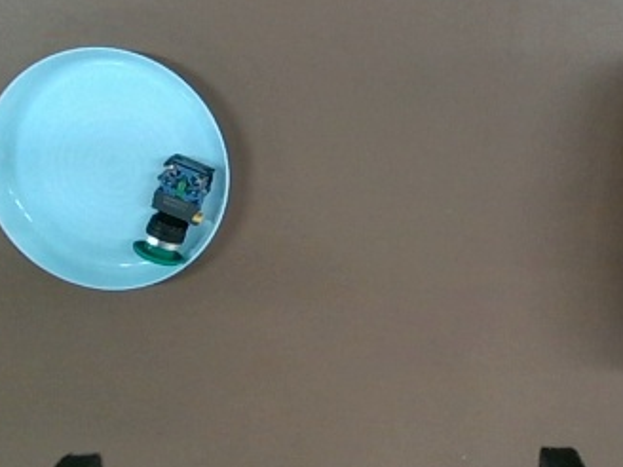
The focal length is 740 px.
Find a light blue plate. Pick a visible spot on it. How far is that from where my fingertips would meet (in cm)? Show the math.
Where the fingertips would meet: at (326, 462), depth ≈ 16.4 cm
Light blue plate: at (82, 133), depth ≈ 55.6 cm
Forward = object depth − fingertip depth = 55.6 − 16.4 = 39.2 cm
Right of the fingertips ≈ -21.0 cm
Down from the fingertips ≈ -10.1 cm
Distance = √(forward² + right² + down²) = √(39.2² + (-21.0)² + (-10.1)²) = 45.6 cm
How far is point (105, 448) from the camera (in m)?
0.614
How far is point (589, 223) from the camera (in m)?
0.574
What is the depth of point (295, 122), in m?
0.558
